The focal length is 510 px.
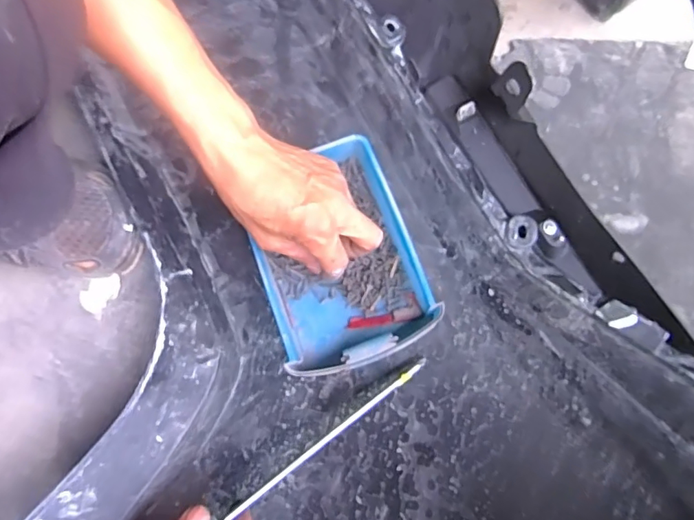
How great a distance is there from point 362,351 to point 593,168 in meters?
0.29

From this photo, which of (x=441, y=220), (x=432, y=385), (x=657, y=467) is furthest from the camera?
(x=441, y=220)

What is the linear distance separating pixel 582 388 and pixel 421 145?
9.92 inches

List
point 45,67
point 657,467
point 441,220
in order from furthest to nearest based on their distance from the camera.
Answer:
1. point 441,220
2. point 657,467
3. point 45,67

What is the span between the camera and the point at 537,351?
43.4 cm

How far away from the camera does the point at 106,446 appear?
1.260 ft

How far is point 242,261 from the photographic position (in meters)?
0.48

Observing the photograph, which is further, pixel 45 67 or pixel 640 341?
pixel 640 341

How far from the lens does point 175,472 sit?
16.27 inches

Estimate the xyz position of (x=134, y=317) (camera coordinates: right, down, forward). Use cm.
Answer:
(-20.3, 5.5, 49.1)

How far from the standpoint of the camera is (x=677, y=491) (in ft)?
1.17

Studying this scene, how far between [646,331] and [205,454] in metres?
0.37

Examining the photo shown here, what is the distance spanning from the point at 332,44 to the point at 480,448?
41.0cm

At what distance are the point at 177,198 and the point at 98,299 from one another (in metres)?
0.12

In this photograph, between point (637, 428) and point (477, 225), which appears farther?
point (477, 225)

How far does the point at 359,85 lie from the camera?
1.694ft

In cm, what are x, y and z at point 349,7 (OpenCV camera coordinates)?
(0.2, -24.7, 50.4)

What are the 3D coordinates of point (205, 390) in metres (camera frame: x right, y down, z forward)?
(-0.115, 0.106, 0.418)

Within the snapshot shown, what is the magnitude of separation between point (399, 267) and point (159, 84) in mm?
240

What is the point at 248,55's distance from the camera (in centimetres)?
52.5

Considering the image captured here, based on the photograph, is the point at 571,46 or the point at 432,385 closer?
the point at 432,385

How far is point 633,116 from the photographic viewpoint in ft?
1.68

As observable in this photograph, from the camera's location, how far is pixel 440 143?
1.529 feet
